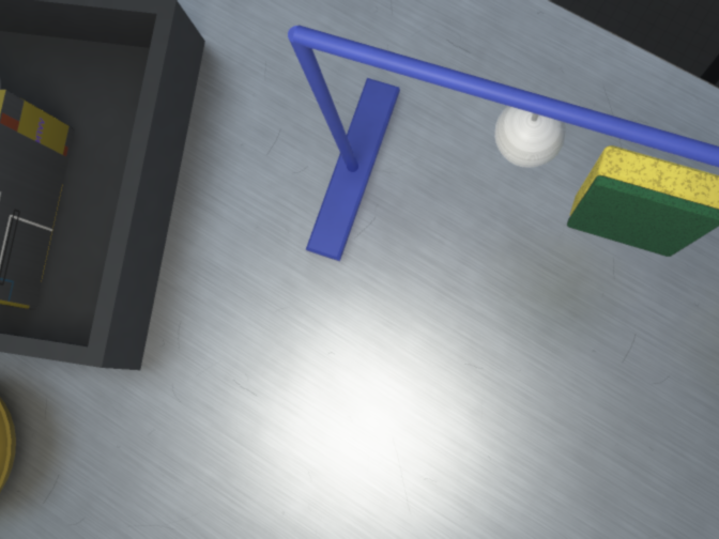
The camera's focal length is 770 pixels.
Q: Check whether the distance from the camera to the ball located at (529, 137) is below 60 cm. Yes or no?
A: Yes
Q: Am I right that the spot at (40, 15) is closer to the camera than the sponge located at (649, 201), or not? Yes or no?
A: No
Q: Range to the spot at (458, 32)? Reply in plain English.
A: 67.8 cm, roughly.
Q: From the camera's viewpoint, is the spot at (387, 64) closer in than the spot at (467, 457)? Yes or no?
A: Yes
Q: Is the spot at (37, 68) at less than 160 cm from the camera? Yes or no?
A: Yes
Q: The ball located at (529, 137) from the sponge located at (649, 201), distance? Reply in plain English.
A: Close to 7.4 cm.
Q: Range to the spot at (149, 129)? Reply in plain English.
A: Roughly 61.5 cm from the viewpoint.
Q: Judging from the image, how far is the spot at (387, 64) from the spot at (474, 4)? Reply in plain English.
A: Somewhere around 31.9 cm.
